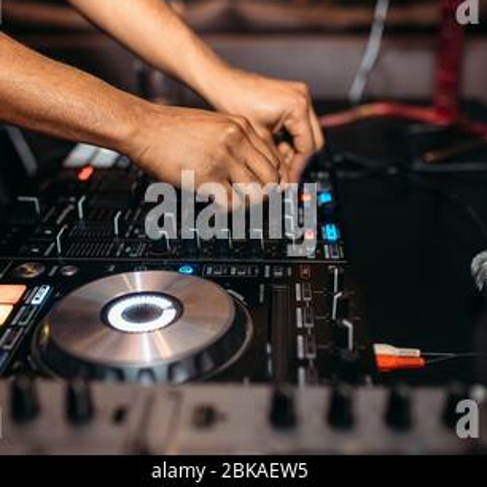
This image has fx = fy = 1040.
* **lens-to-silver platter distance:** 0.945 m
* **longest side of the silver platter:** 0.193 m
